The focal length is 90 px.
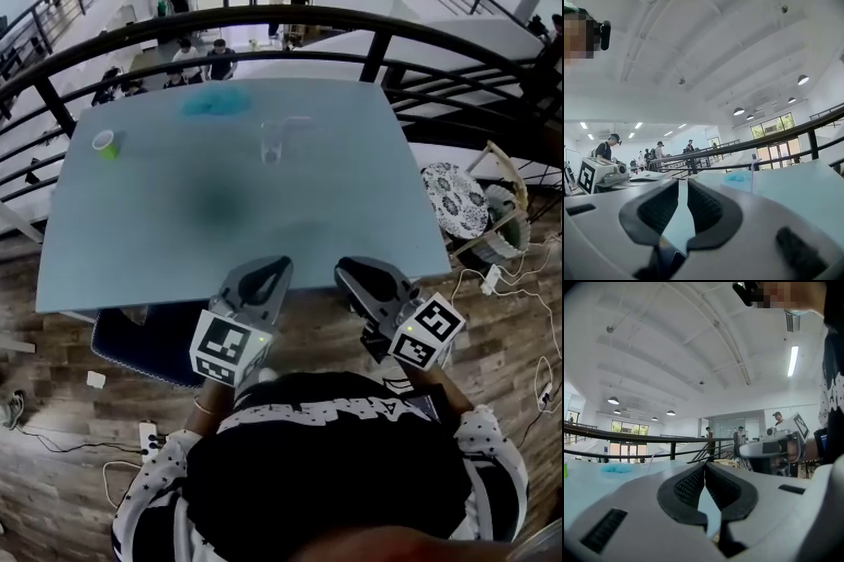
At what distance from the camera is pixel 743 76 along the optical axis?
389.5cm

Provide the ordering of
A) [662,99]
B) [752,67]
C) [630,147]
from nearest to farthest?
[662,99] < [752,67] < [630,147]

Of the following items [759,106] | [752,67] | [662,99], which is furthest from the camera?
[759,106]

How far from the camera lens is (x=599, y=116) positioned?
1460mm

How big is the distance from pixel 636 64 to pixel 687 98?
2684mm

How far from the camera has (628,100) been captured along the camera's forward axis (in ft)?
6.860

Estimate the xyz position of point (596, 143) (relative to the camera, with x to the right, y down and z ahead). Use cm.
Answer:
(-624.8, 32.0, 348.3)

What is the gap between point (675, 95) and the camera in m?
3.596

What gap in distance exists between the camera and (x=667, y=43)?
5.373 ft

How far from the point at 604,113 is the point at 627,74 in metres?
1.274

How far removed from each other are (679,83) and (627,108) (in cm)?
168.6

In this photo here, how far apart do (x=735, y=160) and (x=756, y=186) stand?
21.721 feet

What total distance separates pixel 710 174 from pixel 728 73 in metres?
4.272

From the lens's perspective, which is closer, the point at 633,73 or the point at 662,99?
the point at 633,73

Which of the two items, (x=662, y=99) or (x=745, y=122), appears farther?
(x=745, y=122)

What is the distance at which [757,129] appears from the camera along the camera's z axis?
6752 mm

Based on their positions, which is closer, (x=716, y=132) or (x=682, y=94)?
(x=682, y=94)

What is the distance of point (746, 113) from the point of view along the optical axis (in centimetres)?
685.4

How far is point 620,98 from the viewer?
191.0cm

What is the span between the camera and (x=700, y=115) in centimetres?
460.1

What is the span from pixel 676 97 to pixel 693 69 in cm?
130.1

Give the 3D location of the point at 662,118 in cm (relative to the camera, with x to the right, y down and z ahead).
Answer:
(-141.7, -72.2, 299.7)

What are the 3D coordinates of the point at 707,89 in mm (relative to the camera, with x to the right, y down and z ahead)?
(281, -2507, 4508)
